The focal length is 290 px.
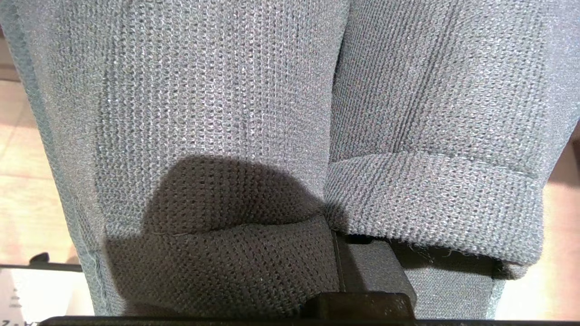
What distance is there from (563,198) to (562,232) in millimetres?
87

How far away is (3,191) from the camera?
66.4 centimetres

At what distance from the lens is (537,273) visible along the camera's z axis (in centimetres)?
66.6

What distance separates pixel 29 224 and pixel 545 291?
1170 mm

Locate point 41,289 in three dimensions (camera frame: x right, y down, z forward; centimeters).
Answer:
(-33.6, 17.0, 38.6)

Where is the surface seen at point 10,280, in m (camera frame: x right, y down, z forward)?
(-0.379, 0.158, 0.388)

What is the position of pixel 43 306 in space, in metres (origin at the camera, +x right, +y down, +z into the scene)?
(-0.329, 0.190, 0.381)

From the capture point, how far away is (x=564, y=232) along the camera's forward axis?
69.7 centimetres

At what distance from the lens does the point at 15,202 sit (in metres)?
0.66

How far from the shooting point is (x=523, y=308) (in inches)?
25.16

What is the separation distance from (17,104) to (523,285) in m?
1.30

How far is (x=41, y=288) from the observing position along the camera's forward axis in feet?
1.27

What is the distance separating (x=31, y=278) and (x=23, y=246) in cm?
33.6

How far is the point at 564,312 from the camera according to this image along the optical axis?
25.18 inches

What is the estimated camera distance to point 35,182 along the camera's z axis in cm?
67.5

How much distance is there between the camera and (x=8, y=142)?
0.70m
